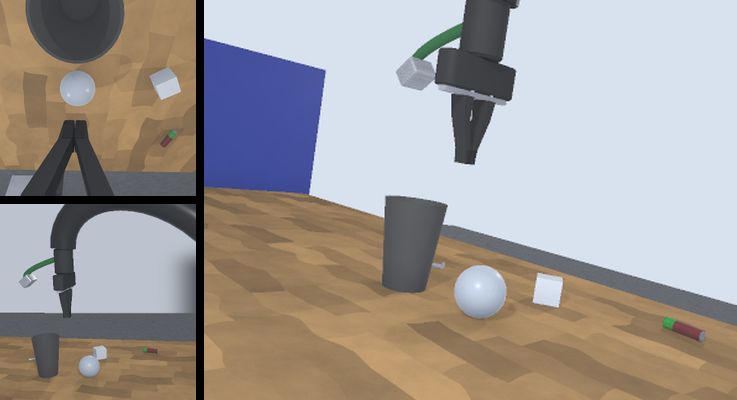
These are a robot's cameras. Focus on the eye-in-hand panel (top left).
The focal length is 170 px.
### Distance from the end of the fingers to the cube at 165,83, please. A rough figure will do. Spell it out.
nineteen centimetres

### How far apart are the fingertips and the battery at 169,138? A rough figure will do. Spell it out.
thirty-two centimetres

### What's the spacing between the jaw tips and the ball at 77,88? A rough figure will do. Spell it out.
twelve centimetres

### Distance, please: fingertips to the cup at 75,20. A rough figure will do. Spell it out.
sixteen centimetres

